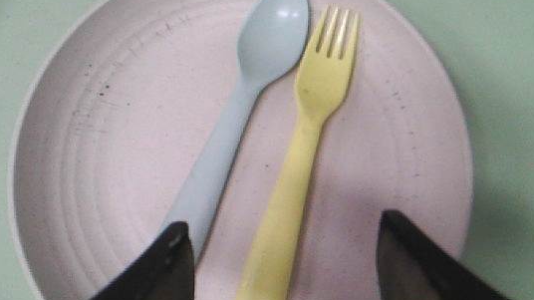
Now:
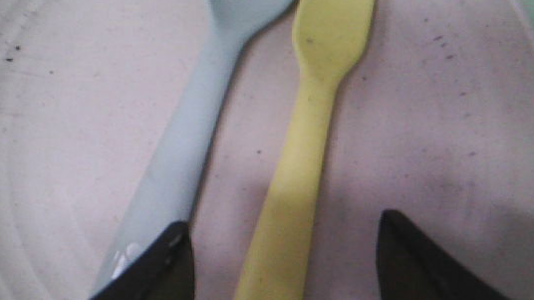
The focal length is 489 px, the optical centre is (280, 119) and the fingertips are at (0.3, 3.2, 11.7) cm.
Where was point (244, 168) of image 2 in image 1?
[256, 176]
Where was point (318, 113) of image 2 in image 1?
[309, 141]
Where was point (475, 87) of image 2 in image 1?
[419, 128]
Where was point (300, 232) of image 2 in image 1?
[293, 223]
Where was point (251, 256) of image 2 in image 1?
[258, 237]
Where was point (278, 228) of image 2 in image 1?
[278, 219]
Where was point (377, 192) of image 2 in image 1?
[349, 198]
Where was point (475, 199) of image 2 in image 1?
[417, 205]
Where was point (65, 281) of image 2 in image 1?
[127, 248]
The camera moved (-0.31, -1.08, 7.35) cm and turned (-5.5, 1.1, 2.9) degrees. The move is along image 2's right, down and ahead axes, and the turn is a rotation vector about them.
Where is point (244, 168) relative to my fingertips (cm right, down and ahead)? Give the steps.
In image 1: (256, 176)
Lens distortion: small
Corrected for the turn = (256, 176) rotated by (5.5, -1.1, -2.9) degrees = (248, 130)
Shift in y = 130 − 168 = -38 px
Pixels from centre = 130 − 119 = 11 px
Depth = (focal length × move down − pixels from centre × move ahead) / shift = (489 × (-1.08) − 11 × 7.35) / (-38) = (-528.12 − 80.85) / (-38) = -608.97 / (-38) = 16.0 cm
Right of the camera = (x − centre x) × depth / focal length = (244 − 280) × 16.0 / 489 = -1.2 cm
Down from the camera = (y − centre y) × depth / focal length = (168 − 119) × 16.0 / 489 = 1.6 cm
Offset = (right, down, depth) − fingertips = (-1.2, 1.6, 16.0) − (0.3, 3.2, 11.7) = (-1.5, -1.6, 4.3) cm
Is that point where the fingertips would close? no
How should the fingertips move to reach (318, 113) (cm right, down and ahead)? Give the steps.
In image 1: (309, 141)
Lens distortion: small
Corrected for the turn = (309, 141) rotated by (5.5, -1.1, -2.9) degrees = (299, 93)
Shift in y = 93 − 113 = -20 px
Pixels from centre = 93 − 119 = -26 px
Depth = (focal length × move down − pixels from centre × move ahead) / shift = (489 × (-1.08) − (-26) × 7.35) / (-20) = (-528.12 − (-191.1)) / (-20) = -337.02 / (-20) = 16.9 cm
Right of the camera = (x − centre x) × depth / focal length = (318 − 280) × 16.9 / 489 = 1.3 cm
Down from the camera = (y − centre y) × depth / focal length = (113 − 119) × 16.9 / 489 = -0.2 cm
Offset = (right, down, depth) − fingertips = (1.3, -0.2, 16.9) − (0.3, 3.2, 11.7) = (1.0, -3.4, 5.2) cm
Is that point where the fingertips would close? no
